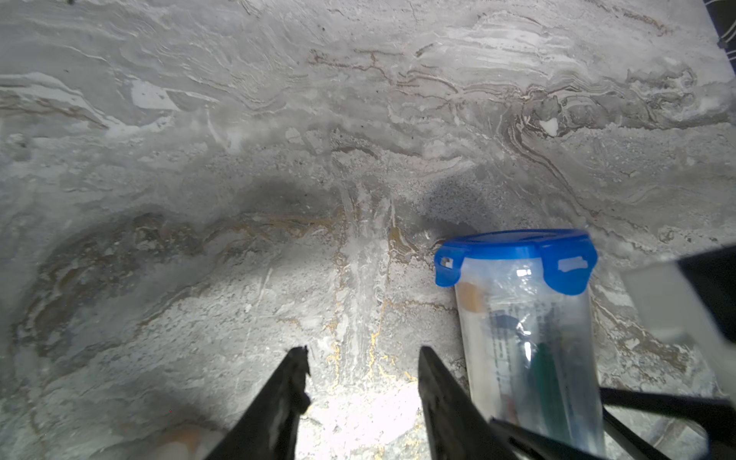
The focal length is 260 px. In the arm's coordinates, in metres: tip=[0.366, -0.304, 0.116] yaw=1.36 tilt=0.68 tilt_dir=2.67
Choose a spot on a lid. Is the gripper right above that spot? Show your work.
Lid: pixel (561, 257)
Going straight down, the gripper lands at: (334, 315)
Offset right in the picture ≈ 0.114 m
Offset up in the picture ≈ 0.037 m
Picture right, in the arm's axes = (cos(yaw), sin(yaw)) = (cos(1.36), sin(1.36)) = (0.209, 0.978)
Picture up, in the arm's axes = (-sin(yaw), cos(yaw)) = (-0.978, 0.209)
Move = offset right × picture right + offset up × picture up = 0.114 × (0.209, 0.978) + 0.037 × (-0.978, 0.209) = (-0.012, 0.119) m
New position = tip + move = (0.366, -0.304) + (-0.012, 0.119) = (0.354, -0.185) m
Distance to move = √((-0.012)² + 0.119²) = 0.120 m
Lined up (within 0.02 m)? 0.120 ≥ 0.02, so no
